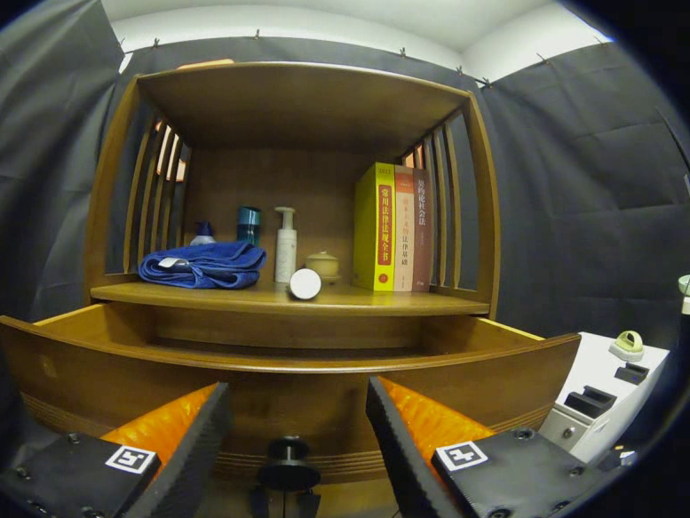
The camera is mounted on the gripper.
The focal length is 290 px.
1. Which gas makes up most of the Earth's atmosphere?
Nitrogen
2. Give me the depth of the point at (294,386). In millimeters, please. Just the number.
156
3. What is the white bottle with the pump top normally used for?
It is used to dispense a liquid or foam, such as soap or lotion, by pressing the top.
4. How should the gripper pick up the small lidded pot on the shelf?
Grip it gently around the body and keep it upright so the lid doesn't fall off.
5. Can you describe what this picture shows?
A robot gripper with orange and black fingers faces a wooden cabinet with an open drawer and a shelf holding books, a folded blue cloth, bottles and a small pot.
